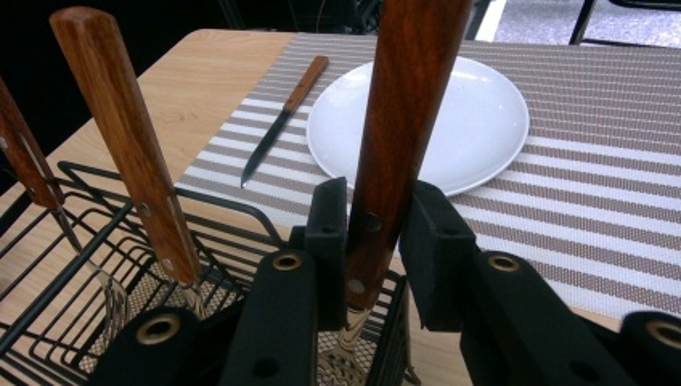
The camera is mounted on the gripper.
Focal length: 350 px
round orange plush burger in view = 0
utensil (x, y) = (402, 127)
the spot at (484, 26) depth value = 143.2 centimetres
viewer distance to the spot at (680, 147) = 27.6 centimetres
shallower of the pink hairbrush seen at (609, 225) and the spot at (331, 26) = not visible
